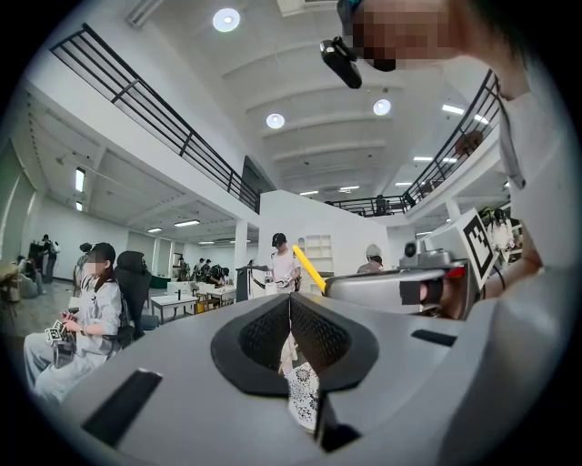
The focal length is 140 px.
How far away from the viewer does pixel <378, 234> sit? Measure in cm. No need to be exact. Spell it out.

Three hundred thirty-seven centimetres.

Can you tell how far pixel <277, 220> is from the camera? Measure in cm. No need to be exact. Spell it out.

Four hundred ten centimetres.

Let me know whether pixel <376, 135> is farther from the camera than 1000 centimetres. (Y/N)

N.

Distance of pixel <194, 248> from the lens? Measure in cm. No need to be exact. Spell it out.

Five hundred thirty-eight centimetres.

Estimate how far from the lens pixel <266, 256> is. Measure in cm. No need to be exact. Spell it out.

Three hundred eighty-five centimetres.

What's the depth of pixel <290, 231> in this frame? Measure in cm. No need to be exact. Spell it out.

Three hundred eighty-eight centimetres.

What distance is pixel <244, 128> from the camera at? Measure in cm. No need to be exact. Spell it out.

Three hundred seventy-three centimetres.

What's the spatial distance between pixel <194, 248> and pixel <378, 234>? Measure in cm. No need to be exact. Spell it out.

Seven hundred five centimetres.

